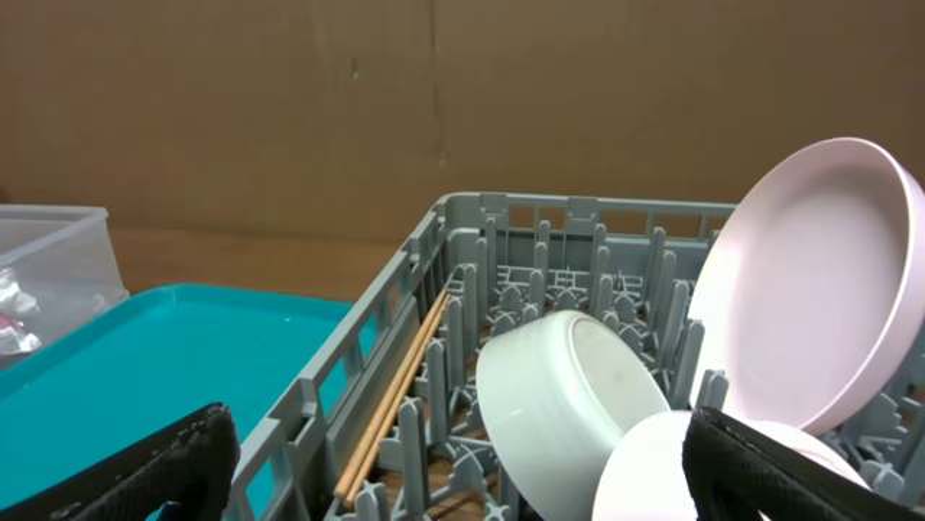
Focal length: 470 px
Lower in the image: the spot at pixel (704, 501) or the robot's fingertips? the spot at pixel (704, 501)
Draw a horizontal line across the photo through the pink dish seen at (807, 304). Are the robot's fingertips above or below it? below
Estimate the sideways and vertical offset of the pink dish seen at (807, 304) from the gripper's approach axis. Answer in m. right by 0.207 m, down by 0.069 m
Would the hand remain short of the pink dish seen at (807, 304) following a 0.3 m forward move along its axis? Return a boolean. false
